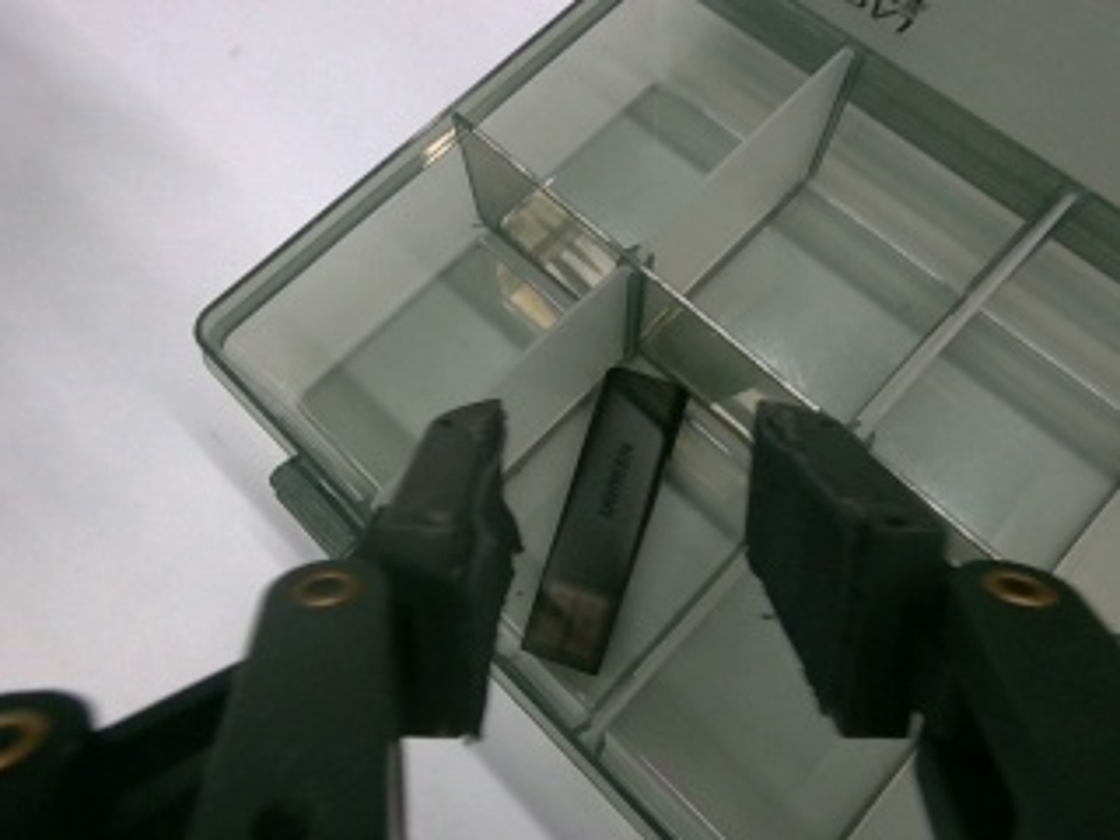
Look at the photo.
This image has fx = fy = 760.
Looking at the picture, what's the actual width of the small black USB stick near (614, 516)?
1.6 cm
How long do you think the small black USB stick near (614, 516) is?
6.0 cm
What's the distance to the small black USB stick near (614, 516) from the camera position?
15.0 cm
